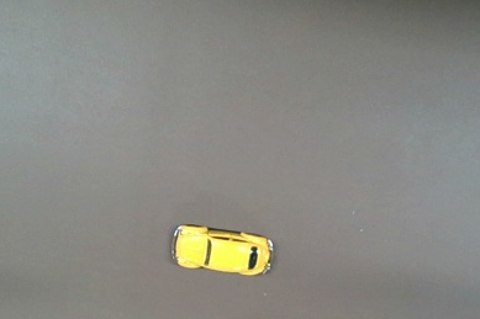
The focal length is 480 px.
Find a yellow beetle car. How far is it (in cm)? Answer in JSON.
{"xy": [217, 249], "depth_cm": 51.6}
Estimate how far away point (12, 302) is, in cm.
54.8
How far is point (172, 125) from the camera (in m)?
0.53
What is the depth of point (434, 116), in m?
0.53
